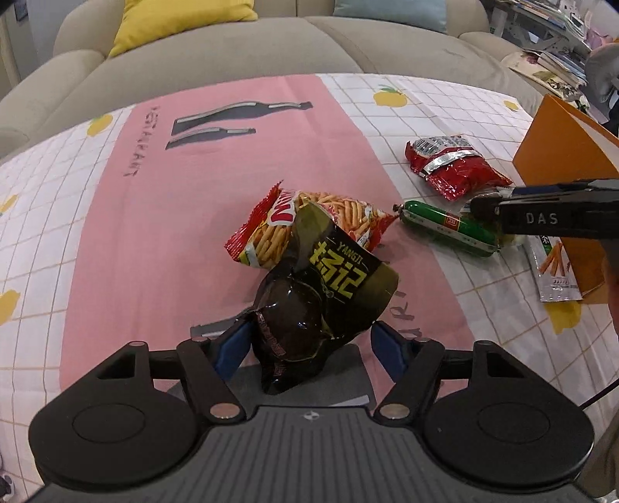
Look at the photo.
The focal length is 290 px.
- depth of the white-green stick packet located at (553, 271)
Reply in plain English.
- Along the camera's viewing axis, the white-green stick packet located at (553, 271) is 7.6 in out.
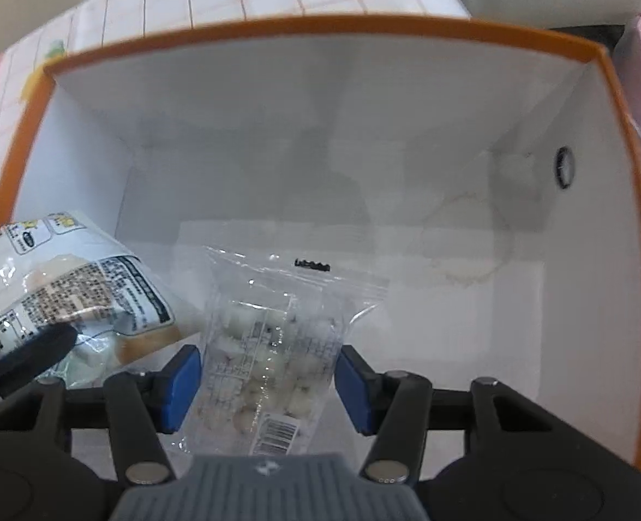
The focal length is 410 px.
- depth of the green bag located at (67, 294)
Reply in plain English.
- Along the camera's viewing axis, the green bag located at (67, 294) is 4.9 in out.
